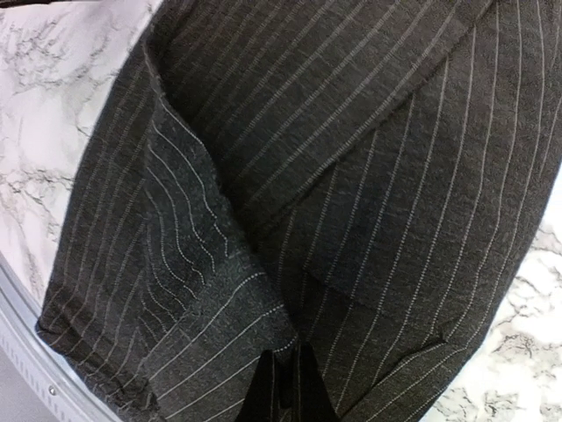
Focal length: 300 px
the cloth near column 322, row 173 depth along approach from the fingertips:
0.053 metres
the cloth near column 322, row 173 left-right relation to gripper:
Right
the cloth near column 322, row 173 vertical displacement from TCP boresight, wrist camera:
Up by 0.047 metres
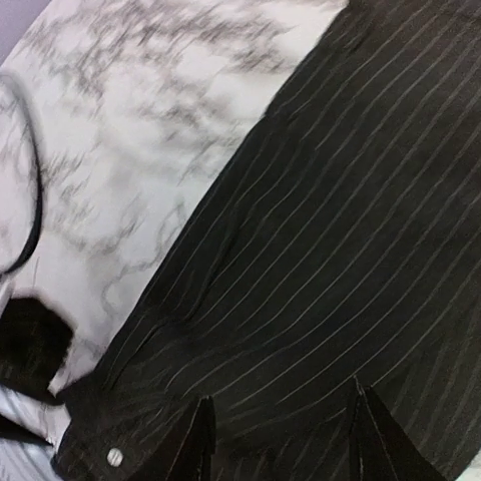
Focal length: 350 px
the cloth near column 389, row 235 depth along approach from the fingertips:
0.106 metres
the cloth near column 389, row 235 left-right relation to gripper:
Right
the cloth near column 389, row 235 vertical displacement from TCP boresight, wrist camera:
Up by 0.007 metres
